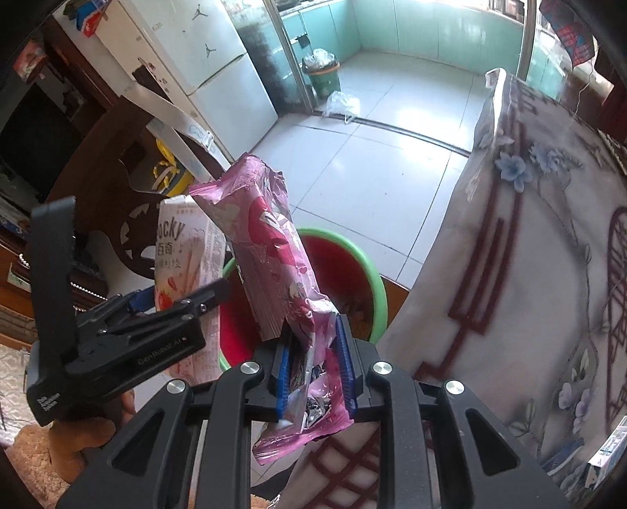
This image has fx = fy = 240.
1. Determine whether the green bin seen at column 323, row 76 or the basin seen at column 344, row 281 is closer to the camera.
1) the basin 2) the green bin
1
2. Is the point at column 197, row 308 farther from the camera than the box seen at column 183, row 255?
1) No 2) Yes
1
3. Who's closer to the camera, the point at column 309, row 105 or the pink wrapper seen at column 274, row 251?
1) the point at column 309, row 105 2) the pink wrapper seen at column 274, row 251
2
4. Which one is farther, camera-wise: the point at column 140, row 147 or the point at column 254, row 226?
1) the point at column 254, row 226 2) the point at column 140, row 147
2
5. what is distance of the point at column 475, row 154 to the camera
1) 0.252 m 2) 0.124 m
1
